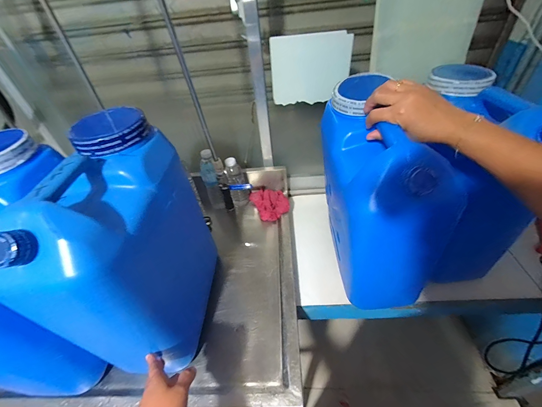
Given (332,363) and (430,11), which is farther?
(332,363)

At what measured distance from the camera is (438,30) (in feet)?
1.96

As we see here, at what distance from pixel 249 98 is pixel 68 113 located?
0.58 meters

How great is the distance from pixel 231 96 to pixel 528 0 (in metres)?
0.91

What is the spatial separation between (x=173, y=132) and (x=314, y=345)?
1.20m

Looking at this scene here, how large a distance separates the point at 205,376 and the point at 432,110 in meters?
0.62

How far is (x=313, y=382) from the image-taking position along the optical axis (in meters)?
1.19

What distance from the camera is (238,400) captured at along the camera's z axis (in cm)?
48.2

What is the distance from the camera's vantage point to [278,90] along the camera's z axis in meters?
0.71

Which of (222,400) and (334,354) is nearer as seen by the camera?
(222,400)

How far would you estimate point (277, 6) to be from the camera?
80.5 cm

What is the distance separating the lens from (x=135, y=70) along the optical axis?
89.7 centimetres

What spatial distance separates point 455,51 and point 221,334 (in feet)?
2.85

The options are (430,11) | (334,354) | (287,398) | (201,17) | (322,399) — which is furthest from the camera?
(334,354)

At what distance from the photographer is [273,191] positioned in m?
0.85

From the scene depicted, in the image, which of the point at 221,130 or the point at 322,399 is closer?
the point at 221,130

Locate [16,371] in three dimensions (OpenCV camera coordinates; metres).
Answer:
(-0.407, 0.269, 0.409)

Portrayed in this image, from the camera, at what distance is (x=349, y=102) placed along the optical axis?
456mm

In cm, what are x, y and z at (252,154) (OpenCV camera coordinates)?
(-6.5, -16.7, 87.6)

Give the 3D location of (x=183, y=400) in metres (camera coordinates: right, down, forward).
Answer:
(-0.115, 0.258, 0.336)

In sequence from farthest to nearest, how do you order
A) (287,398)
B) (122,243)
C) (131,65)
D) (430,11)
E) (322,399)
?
1. (322,399)
2. (131,65)
3. (430,11)
4. (287,398)
5. (122,243)

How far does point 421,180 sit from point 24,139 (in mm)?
614

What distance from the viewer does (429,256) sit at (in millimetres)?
481
